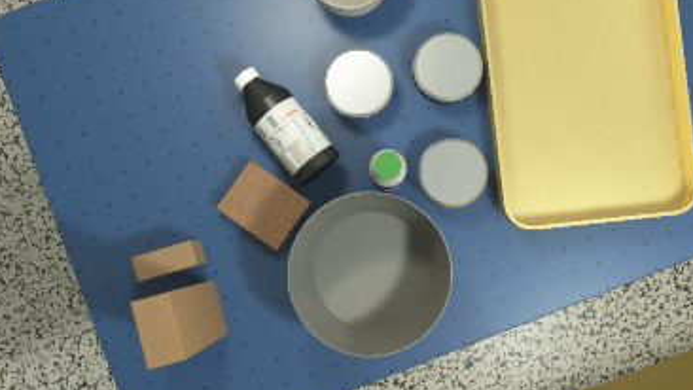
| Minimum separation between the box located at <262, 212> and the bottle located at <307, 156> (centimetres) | 1.1 |
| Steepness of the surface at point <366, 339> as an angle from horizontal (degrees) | 77 |
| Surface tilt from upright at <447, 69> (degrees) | 90 |
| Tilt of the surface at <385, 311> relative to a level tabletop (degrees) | 0 |
